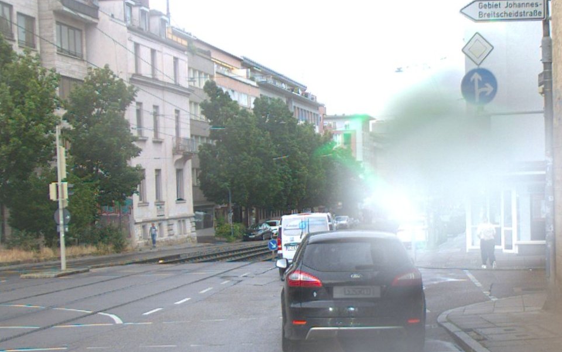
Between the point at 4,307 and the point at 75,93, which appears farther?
the point at 75,93

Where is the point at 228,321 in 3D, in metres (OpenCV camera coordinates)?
(-0.90, 2.40, 16.32)

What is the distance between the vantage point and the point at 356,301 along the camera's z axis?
10783 mm

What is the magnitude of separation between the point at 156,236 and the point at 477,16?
51.7 meters

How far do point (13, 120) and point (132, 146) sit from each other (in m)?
12.7

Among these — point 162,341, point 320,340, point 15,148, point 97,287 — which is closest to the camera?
point 320,340

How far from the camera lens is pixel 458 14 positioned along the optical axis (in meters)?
15.3

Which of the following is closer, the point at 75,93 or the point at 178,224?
the point at 75,93

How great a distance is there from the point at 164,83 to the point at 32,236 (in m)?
21.9

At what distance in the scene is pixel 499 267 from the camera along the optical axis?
28.4 meters

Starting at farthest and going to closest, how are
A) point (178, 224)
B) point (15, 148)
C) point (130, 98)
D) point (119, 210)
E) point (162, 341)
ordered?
point (178, 224) → point (119, 210) → point (130, 98) → point (15, 148) → point (162, 341)

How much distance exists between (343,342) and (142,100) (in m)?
56.1

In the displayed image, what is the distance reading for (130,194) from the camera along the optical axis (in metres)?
56.7

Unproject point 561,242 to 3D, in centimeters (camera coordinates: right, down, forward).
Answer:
(445, 99, 1473)

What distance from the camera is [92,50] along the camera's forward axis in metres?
64.3

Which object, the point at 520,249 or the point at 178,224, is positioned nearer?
the point at 520,249

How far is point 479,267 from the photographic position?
1145 inches

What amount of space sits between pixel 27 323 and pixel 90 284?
36.9 feet

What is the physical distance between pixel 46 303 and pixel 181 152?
4888 centimetres

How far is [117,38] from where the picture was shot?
63875mm

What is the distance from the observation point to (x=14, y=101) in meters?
44.4

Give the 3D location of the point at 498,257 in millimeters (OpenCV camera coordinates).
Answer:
(6632, 2367, 28427)

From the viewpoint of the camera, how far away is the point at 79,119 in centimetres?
5607
